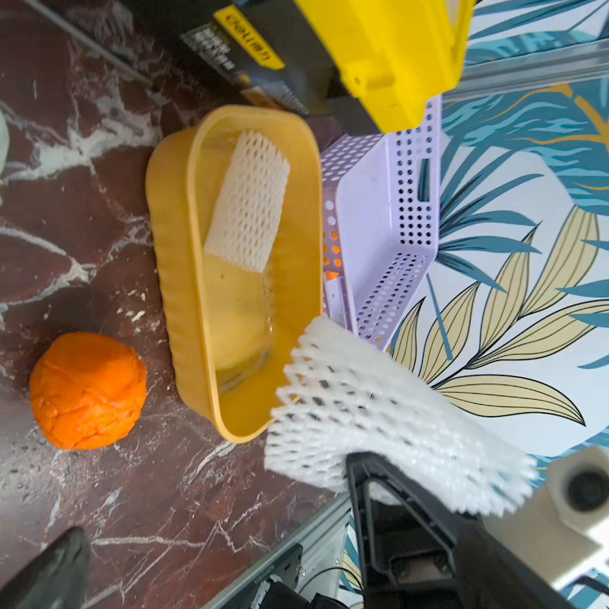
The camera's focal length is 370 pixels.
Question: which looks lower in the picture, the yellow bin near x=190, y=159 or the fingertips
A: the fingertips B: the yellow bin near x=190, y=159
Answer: A: the fingertips

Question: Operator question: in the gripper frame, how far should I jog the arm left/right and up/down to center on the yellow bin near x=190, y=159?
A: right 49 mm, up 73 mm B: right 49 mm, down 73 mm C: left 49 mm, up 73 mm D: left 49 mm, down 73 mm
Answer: C: left 49 mm, up 73 mm

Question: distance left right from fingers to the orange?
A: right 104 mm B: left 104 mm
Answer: B: left 104 mm

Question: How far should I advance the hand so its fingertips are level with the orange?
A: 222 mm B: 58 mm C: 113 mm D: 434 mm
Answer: C: 113 mm

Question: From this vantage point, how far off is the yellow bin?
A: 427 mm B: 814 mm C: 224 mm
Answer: C: 224 mm

